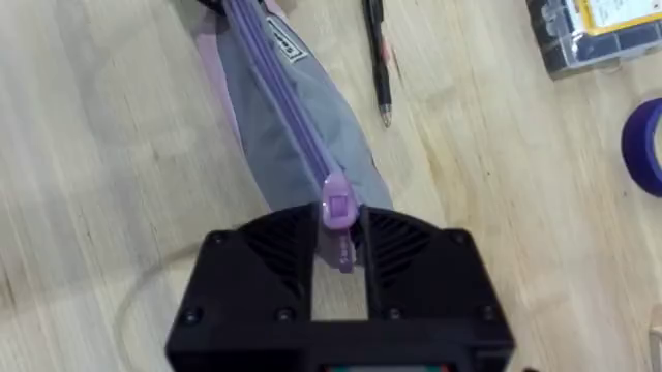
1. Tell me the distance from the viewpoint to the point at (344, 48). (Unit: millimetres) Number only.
320
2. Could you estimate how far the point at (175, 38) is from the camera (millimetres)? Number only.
300
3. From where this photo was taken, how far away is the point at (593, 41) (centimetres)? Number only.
31.6
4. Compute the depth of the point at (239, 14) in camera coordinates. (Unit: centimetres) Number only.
21.7
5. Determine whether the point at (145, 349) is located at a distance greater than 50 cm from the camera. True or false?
false
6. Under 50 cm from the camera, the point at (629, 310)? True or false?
true
